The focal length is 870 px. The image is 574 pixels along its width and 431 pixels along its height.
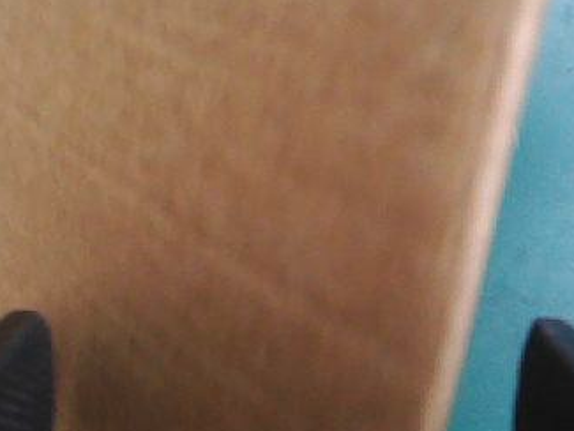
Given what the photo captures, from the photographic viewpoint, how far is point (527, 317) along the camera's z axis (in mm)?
189

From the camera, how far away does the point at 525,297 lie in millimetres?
188

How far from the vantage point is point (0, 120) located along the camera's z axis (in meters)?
0.17

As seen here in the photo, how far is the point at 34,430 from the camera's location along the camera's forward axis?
116 mm

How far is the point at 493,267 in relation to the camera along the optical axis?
186mm

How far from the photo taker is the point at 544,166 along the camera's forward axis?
17.8cm

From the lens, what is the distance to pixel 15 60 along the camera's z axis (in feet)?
0.53
